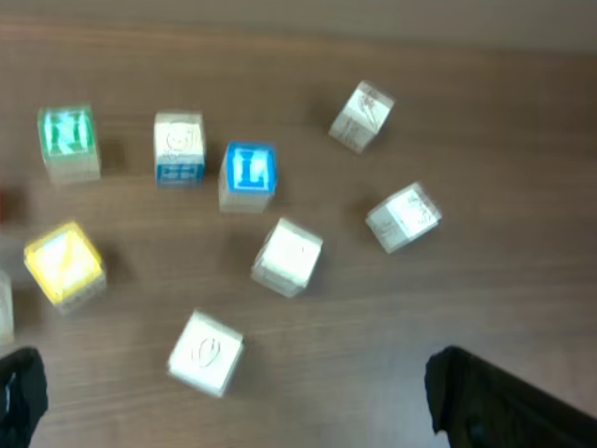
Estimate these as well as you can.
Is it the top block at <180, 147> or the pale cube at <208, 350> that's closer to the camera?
pale cube
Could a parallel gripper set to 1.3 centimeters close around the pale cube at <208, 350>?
No
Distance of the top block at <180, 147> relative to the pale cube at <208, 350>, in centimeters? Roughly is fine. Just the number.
12
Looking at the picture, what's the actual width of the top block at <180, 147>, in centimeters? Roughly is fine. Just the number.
3
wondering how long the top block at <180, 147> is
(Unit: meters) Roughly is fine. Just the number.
0.05
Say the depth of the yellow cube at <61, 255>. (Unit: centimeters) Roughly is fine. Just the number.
21
